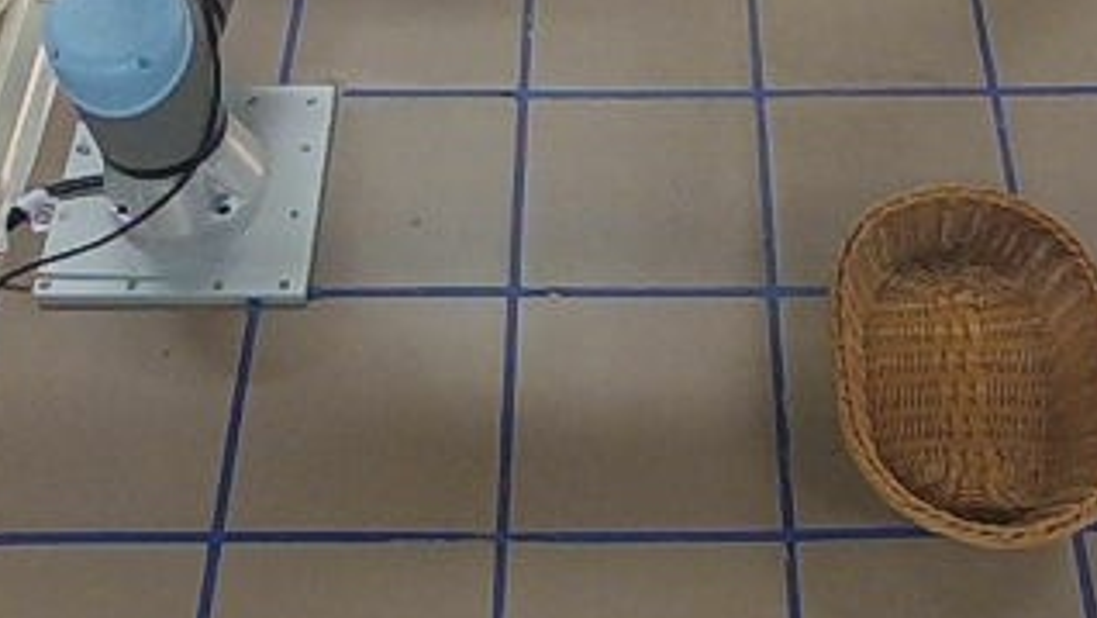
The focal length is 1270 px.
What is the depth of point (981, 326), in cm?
114.2
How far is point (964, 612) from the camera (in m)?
1.03
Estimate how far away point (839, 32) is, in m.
1.34
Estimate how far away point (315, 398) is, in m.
1.13
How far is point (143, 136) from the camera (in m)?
1.08
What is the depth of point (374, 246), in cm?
121.3
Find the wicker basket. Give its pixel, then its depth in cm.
(1002, 419), 109.6 cm
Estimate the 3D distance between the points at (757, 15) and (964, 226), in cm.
34.9
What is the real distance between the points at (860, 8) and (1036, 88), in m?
0.20
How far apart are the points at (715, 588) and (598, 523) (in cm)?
11.2
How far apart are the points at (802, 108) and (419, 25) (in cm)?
41.4
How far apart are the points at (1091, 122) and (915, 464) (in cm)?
44.1
